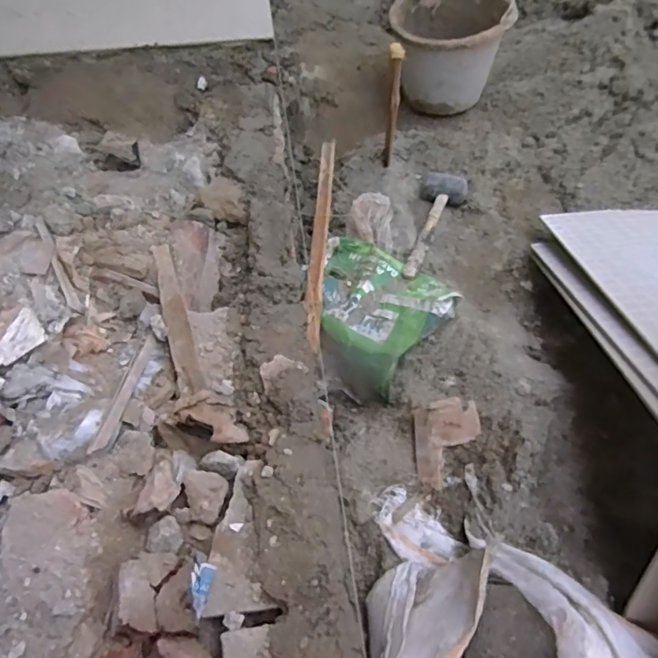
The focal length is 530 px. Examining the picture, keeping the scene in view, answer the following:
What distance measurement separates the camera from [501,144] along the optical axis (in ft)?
3.879

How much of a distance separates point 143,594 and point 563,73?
1.274 metres

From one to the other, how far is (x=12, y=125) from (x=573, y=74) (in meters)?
1.201

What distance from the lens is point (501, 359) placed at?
847 millimetres

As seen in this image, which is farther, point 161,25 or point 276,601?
point 161,25

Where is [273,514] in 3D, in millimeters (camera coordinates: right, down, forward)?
(-73, 244, 690)

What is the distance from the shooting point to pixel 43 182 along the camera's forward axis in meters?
0.980

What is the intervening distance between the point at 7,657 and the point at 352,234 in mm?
848

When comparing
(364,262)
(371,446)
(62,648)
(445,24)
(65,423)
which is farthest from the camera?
(445,24)

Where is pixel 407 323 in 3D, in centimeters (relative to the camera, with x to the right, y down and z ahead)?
(13.3, -0.9, 90.0)

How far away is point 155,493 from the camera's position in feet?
2.311

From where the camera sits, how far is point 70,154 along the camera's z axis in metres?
1.042

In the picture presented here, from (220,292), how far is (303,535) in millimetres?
453

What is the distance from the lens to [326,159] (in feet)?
3.785

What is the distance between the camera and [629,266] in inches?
33.21

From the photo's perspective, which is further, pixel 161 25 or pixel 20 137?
pixel 161 25

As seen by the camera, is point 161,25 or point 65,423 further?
point 161,25

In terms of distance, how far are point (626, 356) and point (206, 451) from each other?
1.970ft

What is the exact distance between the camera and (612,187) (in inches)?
41.77

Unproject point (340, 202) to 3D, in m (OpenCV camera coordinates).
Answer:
(0.025, -0.289, 1.211)

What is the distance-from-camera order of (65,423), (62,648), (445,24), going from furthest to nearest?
(445,24) > (65,423) > (62,648)

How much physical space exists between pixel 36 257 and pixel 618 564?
1.024 metres

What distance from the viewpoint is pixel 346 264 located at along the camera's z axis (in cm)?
105.7
